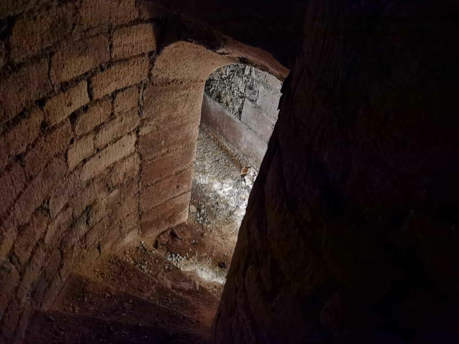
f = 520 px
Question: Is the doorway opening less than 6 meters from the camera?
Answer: yes

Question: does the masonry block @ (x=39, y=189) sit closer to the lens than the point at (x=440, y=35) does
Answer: no

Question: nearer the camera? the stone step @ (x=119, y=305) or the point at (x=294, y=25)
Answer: the point at (x=294, y=25)

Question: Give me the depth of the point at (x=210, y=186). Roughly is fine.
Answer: around 4.0 meters

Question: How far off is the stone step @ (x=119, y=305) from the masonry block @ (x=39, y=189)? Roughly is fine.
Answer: around 0.7 meters

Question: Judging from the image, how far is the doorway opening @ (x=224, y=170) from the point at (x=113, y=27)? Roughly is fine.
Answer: around 2.1 meters

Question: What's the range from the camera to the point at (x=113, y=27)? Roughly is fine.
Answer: around 2.3 meters

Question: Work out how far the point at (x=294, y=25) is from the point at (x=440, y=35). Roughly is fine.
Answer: around 0.6 meters

